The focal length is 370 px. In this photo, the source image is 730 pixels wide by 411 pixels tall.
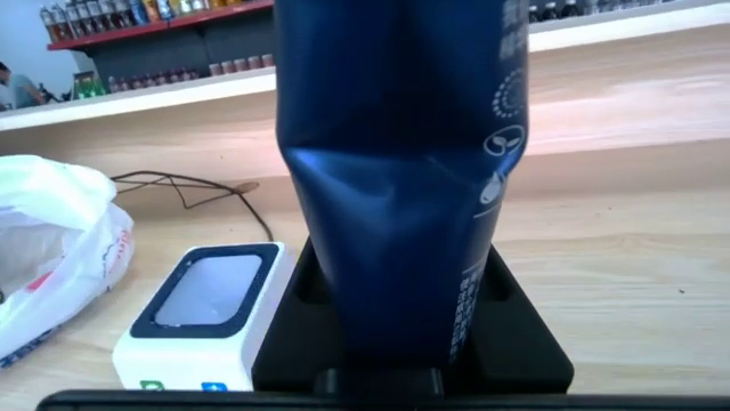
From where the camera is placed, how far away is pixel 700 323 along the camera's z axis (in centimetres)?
23.8

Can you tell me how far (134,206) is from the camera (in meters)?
0.607

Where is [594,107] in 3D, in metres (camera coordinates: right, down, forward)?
(0.281, -0.118, 0.454)

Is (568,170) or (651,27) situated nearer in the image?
(651,27)

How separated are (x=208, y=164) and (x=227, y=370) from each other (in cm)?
49.0

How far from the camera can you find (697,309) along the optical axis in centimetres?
24.8

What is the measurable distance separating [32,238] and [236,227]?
0.773ft

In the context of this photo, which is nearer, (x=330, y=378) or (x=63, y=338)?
(x=330, y=378)

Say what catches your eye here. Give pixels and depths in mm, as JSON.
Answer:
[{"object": "scanner", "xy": [205, 313], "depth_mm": 241}]

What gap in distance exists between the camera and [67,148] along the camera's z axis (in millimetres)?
667

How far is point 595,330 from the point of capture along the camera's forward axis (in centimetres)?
24.8

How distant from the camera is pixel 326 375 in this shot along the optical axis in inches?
2.52

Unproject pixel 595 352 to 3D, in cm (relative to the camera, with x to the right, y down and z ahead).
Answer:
(14.5, 9.3, 23.3)

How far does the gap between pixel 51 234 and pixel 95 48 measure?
1.701 m

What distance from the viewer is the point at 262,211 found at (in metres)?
0.507

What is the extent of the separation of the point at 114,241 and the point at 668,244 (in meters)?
0.511

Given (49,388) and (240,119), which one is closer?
(49,388)

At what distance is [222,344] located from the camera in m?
0.215
